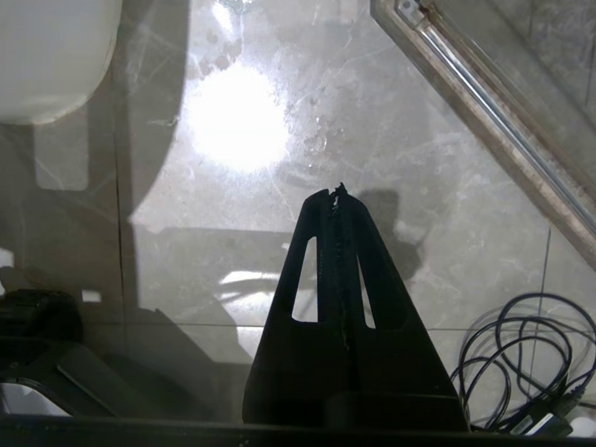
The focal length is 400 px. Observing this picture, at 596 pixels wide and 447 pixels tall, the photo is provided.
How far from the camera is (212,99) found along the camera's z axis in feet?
1.69

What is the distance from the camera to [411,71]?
51.1cm

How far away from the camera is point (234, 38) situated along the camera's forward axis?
506 mm

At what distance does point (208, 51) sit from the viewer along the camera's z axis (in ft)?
1.67

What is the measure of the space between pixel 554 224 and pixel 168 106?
20.76 inches

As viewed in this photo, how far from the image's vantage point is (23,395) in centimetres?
31.5

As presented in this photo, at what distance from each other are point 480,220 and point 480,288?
0.09m

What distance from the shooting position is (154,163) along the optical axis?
0.53m

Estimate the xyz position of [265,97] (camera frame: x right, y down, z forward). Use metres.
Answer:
(-0.042, -0.161, 0.516)

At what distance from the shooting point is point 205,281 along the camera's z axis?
1.809ft

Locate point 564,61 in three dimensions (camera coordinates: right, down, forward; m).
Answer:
(0.314, -0.191, 0.476)

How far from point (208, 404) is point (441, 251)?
0.39 m

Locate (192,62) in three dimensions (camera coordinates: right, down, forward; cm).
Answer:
(-13.4, -20.5, 51.0)

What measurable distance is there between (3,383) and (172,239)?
25.8 cm

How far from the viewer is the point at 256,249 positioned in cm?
54.4

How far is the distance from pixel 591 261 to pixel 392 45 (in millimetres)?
382

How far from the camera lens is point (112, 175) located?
0.53 meters

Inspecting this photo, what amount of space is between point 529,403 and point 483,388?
6.9 cm
